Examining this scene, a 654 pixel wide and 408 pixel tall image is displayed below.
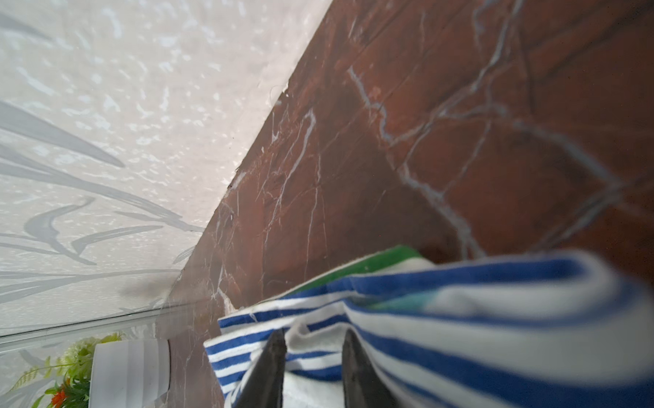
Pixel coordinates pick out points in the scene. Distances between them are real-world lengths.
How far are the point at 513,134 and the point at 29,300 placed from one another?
28.90 inches

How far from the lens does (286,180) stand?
0.503 feet

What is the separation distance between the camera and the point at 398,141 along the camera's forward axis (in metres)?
0.09

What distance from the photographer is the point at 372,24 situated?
0.343 feet

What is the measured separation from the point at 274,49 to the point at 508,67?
0.15 meters

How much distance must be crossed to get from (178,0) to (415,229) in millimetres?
169

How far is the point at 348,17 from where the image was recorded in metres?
0.12

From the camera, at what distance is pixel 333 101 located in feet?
0.40

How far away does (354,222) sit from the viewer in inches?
4.27

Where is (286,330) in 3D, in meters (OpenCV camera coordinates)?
(-0.020, 0.057, 0.119)

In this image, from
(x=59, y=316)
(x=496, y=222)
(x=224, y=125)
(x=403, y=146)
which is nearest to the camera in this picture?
(x=496, y=222)

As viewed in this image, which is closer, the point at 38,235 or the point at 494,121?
the point at 494,121

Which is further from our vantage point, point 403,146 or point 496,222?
point 403,146

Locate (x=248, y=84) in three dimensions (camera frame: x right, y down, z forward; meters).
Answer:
(-0.062, -0.088, 0.189)

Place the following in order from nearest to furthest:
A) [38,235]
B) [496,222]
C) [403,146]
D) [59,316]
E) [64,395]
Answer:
[496,222] → [403,146] → [38,235] → [64,395] → [59,316]

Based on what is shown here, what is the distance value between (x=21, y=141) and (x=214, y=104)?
14.9 cm

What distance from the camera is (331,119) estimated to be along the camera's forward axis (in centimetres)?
12.2

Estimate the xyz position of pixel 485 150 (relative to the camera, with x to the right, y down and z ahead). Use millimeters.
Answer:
(44, -14, 72)

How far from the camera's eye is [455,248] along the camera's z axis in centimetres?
7.7

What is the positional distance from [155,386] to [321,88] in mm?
580

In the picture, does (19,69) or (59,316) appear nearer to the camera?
(19,69)

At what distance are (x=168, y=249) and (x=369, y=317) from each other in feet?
1.41

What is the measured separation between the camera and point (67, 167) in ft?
0.68
